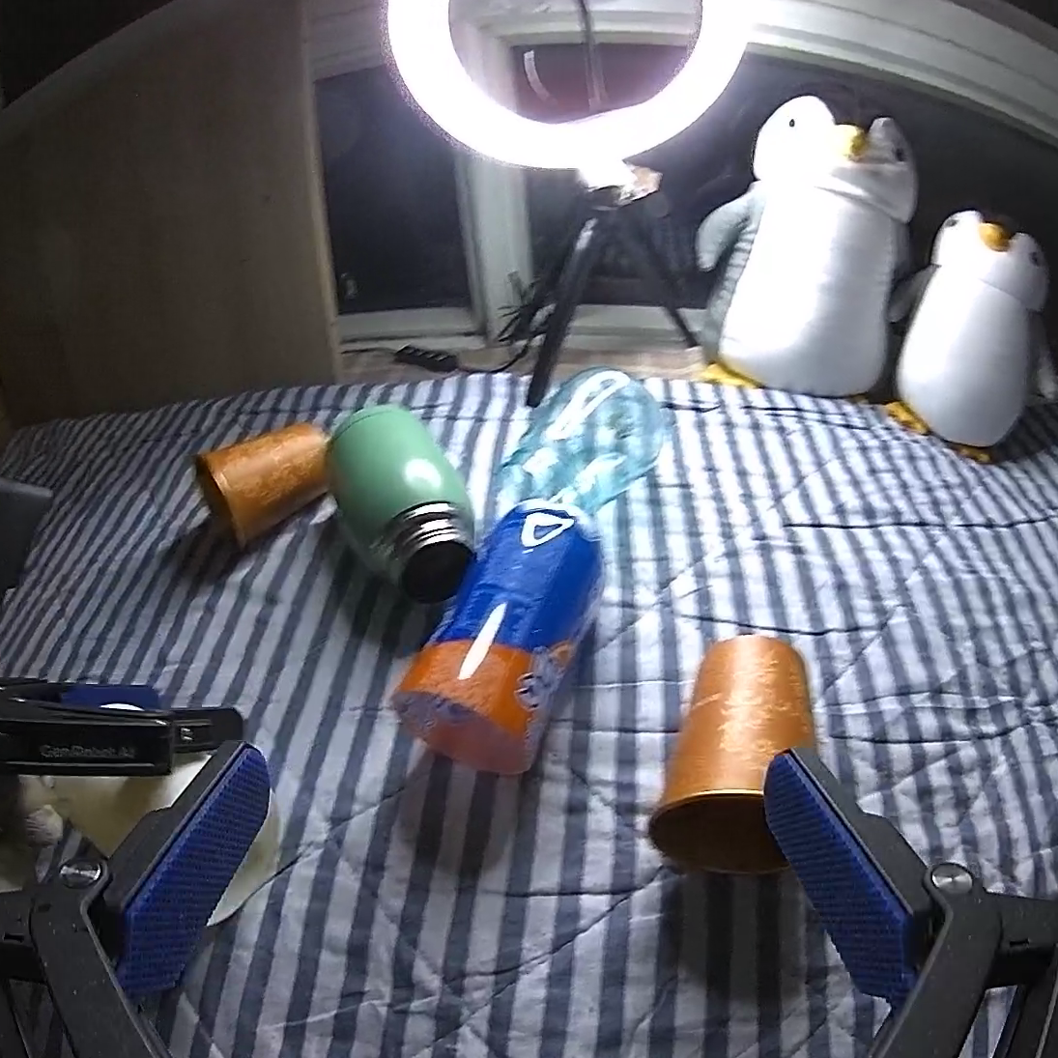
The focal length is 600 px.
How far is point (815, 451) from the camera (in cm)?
41.8
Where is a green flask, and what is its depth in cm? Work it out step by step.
Location: (406, 513)
Edge pixels: (349, 541), (453, 468)
Span in the image = √((453 - 349)² + (541 - 468)²) = 127 px
Actual span ≈ 7.2 cm
Depth = focal length × actual span / span in the image = 600 × 7.2 / 127 = 34.0 cm
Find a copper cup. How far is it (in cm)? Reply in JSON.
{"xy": [750, 709], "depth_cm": 21.6}
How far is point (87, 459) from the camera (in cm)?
51.9
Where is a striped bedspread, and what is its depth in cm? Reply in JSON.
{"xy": [465, 962], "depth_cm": 21.1}
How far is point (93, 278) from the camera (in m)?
0.490
